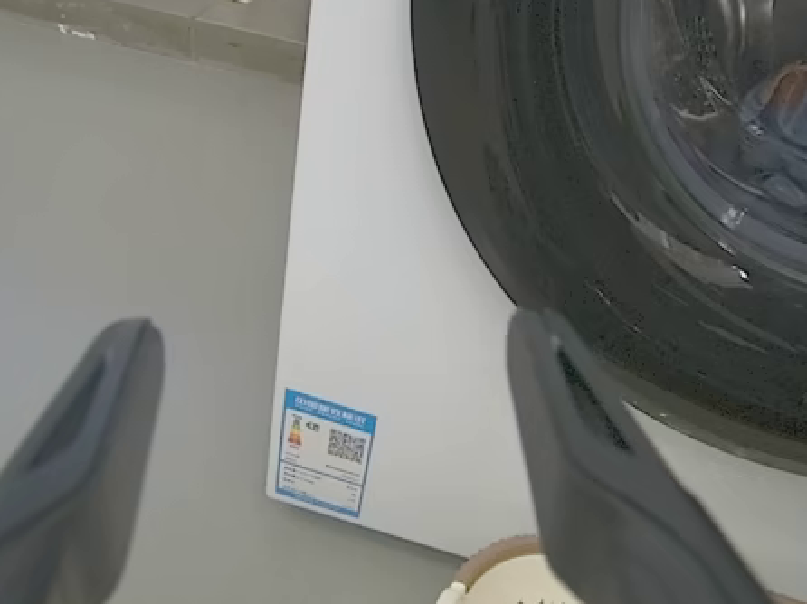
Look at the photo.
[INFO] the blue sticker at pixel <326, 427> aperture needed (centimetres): 6.2
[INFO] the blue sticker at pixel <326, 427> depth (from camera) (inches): 22.9
